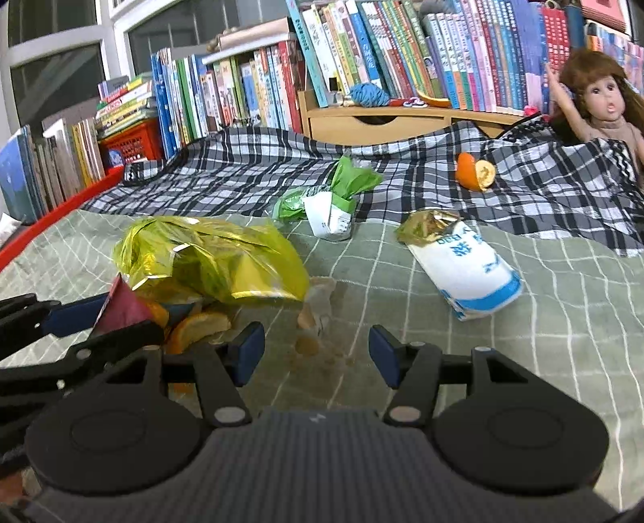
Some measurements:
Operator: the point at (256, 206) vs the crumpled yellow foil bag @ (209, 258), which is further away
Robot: the point at (256, 206)
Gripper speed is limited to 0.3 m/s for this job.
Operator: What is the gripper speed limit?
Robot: 0.3 m/s
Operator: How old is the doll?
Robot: The photo can't show the doll's age.
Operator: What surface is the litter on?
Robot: A quilted bed cover
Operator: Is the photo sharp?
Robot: It is mostly clear, though some items near the gripper look smeared or blurry.
